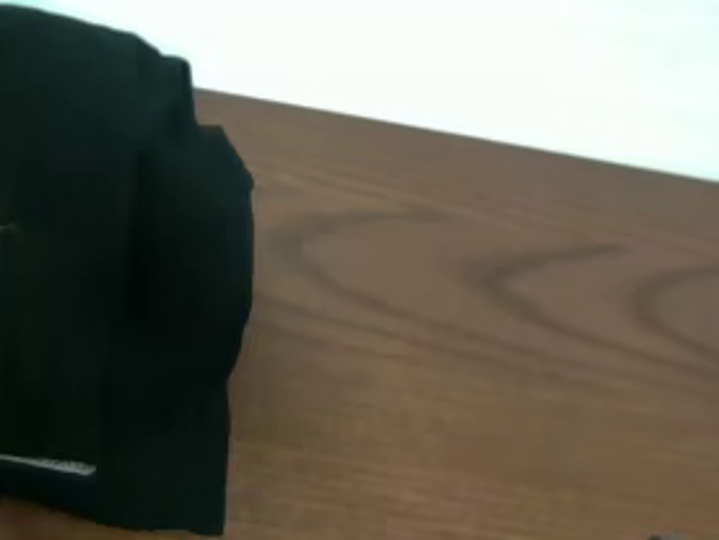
Is the surface at (494,37) less than 33in away from where the picture was taken? (Y/N)
Y
From where this photo was taken, how far away is the surface at (76,494)?
12.8in
How far from the camera would you say the surface at (598,349) is?
18.6in
How far does the surface at (372,297) sit from the surface at (598,349)?
5.0in
